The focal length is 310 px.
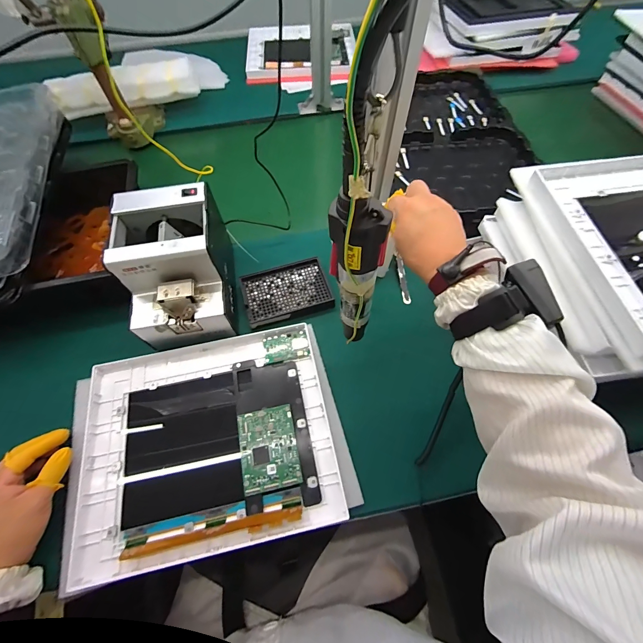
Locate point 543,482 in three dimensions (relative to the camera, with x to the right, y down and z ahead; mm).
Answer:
(173, 126, 244)

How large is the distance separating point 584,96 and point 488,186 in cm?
59.0

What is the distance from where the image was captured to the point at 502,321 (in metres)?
0.290

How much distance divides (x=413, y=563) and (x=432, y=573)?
4.3 centimetres

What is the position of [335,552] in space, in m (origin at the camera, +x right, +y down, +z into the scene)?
(0.024, 0.384, 0.521)

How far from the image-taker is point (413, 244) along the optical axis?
0.347 m

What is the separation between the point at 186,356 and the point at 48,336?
15.06 inches

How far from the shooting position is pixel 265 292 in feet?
1.677

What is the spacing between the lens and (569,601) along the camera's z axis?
17.9cm

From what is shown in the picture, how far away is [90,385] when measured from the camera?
1.449 feet

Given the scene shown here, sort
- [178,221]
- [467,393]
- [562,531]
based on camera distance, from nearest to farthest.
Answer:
[562,531] → [467,393] → [178,221]

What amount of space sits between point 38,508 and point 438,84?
1105 mm

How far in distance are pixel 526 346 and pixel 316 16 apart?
2.500ft

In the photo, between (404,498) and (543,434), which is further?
(404,498)

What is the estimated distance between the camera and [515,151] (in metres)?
0.647

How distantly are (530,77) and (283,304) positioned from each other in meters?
1.040

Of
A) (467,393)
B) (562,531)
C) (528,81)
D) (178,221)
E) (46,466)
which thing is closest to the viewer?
(562,531)

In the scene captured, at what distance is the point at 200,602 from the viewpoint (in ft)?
1.665

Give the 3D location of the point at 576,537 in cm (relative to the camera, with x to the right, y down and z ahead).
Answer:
(16.4, 13.9, 20.1)

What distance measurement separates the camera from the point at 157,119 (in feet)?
2.521

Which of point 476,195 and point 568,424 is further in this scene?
point 476,195

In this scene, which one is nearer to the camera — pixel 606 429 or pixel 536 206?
pixel 606 429

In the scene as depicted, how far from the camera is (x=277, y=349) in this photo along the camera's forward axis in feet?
1.511
